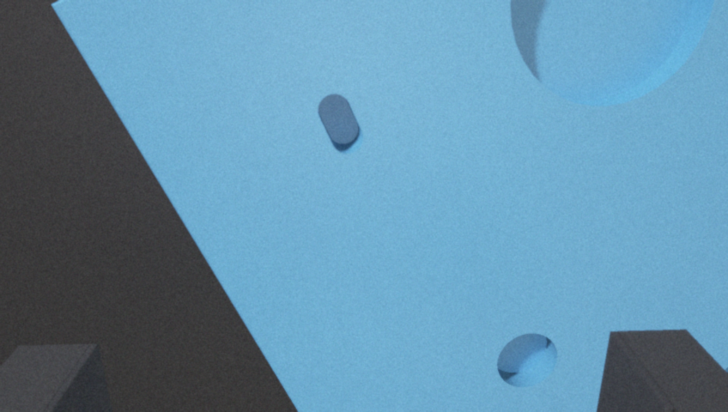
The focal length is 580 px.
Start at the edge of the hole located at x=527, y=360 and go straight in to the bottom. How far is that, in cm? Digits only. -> 0.7
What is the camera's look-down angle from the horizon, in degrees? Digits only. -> 70
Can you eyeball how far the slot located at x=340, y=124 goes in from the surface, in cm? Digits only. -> 1.0
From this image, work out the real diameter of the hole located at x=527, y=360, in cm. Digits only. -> 1.7
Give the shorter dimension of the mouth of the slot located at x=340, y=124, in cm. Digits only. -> 0.7
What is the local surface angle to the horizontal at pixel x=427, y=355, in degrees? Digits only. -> 0
